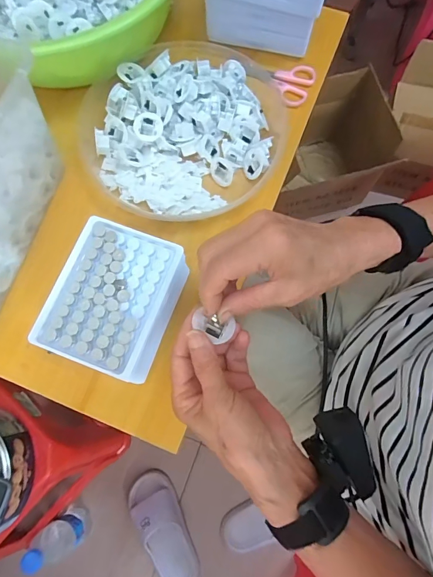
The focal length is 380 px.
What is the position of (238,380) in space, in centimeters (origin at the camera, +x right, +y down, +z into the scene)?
(1.8, 7.5, 30.8)

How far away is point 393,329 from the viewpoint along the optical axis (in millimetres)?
375

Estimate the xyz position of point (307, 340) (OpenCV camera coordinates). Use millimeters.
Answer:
(112, 65, 471)

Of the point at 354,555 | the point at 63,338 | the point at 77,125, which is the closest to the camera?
the point at 354,555

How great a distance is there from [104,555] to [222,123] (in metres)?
0.865

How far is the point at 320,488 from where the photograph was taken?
0.866 feet

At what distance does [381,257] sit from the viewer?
0.281 m

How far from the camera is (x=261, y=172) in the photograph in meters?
0.433

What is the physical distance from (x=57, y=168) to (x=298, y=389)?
0.377m

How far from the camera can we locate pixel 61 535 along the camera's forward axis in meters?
0.757

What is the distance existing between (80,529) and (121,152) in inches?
27.94

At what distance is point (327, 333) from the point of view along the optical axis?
0.492 m

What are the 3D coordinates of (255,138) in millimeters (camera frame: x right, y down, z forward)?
(44, -171, 431)

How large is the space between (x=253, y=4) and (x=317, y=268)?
13.56 inches

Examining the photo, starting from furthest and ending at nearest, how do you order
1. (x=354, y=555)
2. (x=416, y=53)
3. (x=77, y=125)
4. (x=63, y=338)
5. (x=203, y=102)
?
(x=416, y=53) → (x=77, y=125) → (x=203, y=102) → (x=63, y=338) → (x=354, y=555)

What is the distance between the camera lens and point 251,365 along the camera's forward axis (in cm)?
43.4

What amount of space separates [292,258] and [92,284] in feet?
0.616

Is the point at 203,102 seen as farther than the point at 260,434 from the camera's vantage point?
Yes

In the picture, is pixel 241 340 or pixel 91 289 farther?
pixel 91 289

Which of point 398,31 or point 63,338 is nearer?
point 63,338

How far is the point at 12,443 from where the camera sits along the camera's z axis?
21.69 inches

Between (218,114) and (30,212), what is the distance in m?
0.237

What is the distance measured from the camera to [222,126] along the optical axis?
44.5 centimetres
